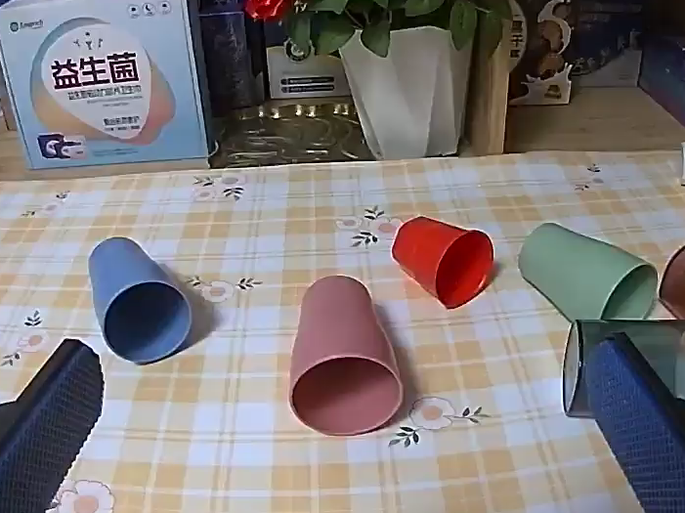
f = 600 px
Taking error as where the robot ended minus where it should be, in image x increasing rightward: if it should be at the blue cup at (x=147, y=314) but ended at the pink cup at (x=347, y=389), is the error positive or negative?
positive
Cropping slivers off the image's lower edge, which object is lost sooner, the pink cup at (x=347, y=389) or the red cup at (x=445, y=252)?
the pink cup
If I'm looking into the lens and want the blue cup at (x=147, y=314) moved next to the pink cup at (x=347, y=389), do I move it to my left or right?
left
Splitting the picture with one vertical line so the green cup at (x=586, y=278) and the red cup at (x=445, y=252) land on different sides, which side gets the green cup at (x=586, y=278): right or left?
right
Which direction, left or right, would you tug the green cup at (x=586, y=278) to get it farther from the middle of the image?
right
